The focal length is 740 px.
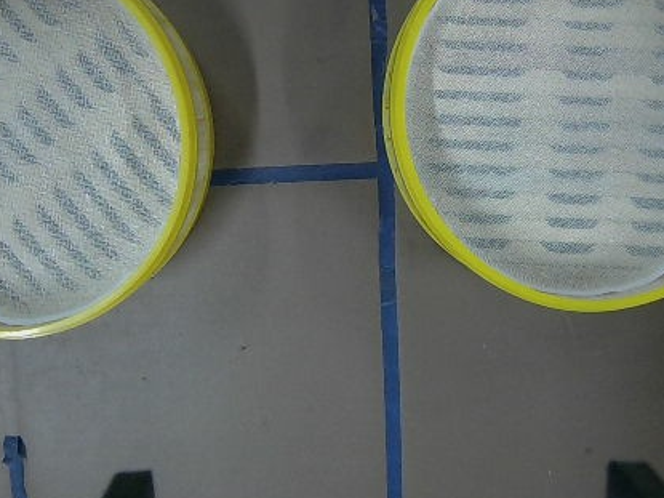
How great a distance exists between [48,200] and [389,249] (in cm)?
20.5

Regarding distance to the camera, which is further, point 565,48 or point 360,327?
point 360,327

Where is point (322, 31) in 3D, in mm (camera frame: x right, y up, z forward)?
(-6, 131, 441)

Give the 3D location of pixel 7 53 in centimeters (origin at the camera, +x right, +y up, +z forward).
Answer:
(-18.2, 10.9, 40.9)

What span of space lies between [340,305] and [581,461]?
188 mm

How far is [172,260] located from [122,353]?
69 mm

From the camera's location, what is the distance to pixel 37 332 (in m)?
0.409

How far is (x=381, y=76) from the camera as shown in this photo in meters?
0.448

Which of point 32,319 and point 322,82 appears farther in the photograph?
point 322,82

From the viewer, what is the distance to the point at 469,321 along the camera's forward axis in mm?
475

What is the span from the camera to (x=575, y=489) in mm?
494

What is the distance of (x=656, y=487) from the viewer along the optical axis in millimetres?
135

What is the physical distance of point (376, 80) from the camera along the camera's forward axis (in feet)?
1.470

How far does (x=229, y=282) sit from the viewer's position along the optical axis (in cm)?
46.7

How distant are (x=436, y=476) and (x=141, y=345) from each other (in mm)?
208

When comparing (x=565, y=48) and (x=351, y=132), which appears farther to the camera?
(x=351, y=132)

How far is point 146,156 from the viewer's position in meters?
0.423

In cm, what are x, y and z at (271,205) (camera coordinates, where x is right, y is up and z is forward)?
(-3.8, 2.7, 45.9)

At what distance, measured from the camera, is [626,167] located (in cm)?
43.4

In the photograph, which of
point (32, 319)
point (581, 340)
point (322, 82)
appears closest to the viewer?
point (32, 319)

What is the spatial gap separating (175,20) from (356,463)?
301mm

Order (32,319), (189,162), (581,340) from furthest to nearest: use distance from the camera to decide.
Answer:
1. (581,340)
2. (32,319)
3. (189,162)

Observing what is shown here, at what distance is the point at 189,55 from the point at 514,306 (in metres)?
0.252
